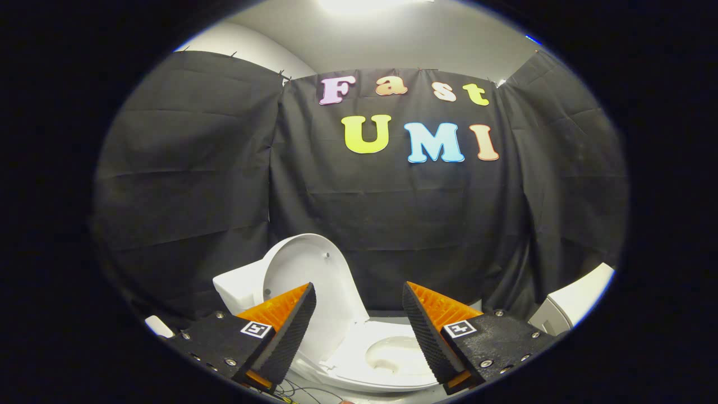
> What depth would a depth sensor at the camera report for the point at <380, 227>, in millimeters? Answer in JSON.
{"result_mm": 1076}
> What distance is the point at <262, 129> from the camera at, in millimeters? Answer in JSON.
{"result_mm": 1004}
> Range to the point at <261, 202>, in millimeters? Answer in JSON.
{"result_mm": 1038}
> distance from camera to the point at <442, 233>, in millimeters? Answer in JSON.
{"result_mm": 1026}
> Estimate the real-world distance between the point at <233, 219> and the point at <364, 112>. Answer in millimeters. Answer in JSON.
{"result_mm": 1146}
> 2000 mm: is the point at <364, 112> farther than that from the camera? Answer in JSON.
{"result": false}
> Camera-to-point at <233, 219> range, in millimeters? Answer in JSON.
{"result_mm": 837}
